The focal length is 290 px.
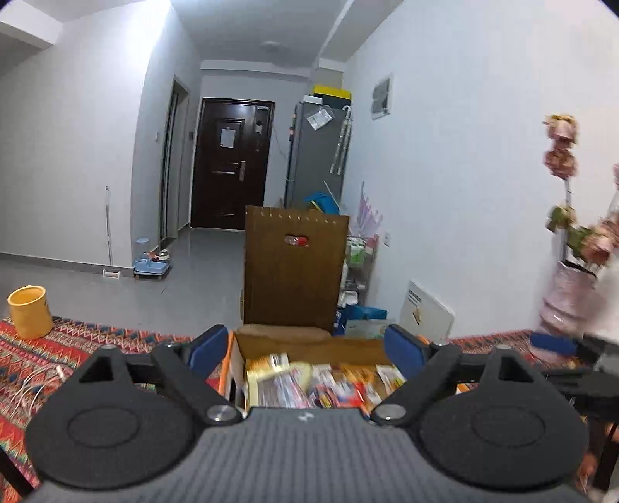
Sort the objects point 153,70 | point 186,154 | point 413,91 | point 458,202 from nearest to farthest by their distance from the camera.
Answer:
point 458,202, point 413,91, point 153,70, point 186,154

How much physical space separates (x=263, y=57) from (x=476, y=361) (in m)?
4.488

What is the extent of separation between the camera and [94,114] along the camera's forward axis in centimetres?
183.0

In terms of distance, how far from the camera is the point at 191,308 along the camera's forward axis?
6.716 feet

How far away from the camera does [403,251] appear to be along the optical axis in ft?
5.314

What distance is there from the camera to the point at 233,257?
331.4 cm

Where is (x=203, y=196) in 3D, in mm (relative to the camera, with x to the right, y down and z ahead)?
(-1659, -985, 4346)

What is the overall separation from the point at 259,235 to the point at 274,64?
3.832m

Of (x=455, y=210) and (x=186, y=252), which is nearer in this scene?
(x=455, y=210)

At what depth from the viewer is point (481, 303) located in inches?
37.49

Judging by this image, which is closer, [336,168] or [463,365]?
[463,365]

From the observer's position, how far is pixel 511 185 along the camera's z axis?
81.5 cm

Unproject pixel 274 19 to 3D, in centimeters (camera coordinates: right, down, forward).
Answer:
(-35.8, -256.7, 232.0)

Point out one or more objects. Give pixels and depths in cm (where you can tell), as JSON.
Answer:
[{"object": "open cardboard box", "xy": [238, 372], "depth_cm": 39.1}, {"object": "brown wooden panel", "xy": [296, 271], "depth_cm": 109.3}, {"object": "yellow cup", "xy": [29, 312]}, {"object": "red patterned cloth", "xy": [58, 348]}]

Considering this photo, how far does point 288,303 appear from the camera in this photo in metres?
1.108

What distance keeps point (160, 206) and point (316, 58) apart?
2804mm

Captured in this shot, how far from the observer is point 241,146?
423.6 cm

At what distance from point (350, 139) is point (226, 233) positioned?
96.81 inches
